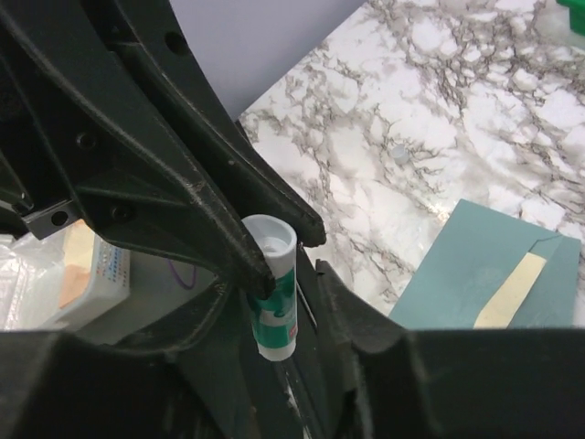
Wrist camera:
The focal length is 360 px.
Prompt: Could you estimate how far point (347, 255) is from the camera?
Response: about 49.0 centimeters

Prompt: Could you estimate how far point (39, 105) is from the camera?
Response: about 10.9 centimeters

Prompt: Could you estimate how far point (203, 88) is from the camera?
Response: about 11.6 centimeters

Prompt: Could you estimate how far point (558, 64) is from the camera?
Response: about 43.7 centimeters

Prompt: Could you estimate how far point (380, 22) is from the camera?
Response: about 64.9 centimeters

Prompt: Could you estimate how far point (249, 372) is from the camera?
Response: about 49.4 centimeters

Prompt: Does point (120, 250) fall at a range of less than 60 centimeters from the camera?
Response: no

